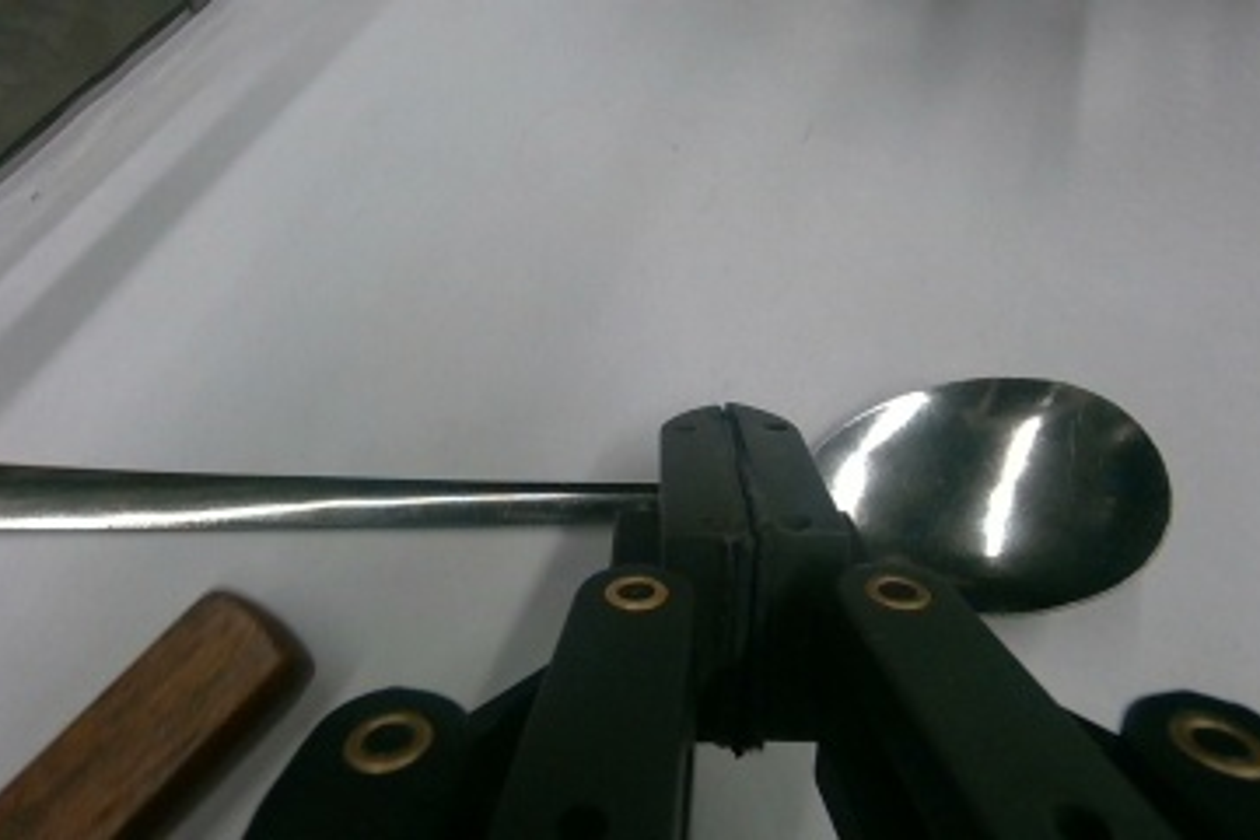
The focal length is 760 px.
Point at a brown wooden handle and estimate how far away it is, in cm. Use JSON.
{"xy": [138, 719], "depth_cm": 8.3}
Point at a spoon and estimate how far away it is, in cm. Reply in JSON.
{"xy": [1009, 481], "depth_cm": 10.0}
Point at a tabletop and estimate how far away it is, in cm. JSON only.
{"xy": [614, 211], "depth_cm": 14.1}
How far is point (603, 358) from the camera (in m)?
0.125
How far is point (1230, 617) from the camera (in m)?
0.114
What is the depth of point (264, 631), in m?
0.089
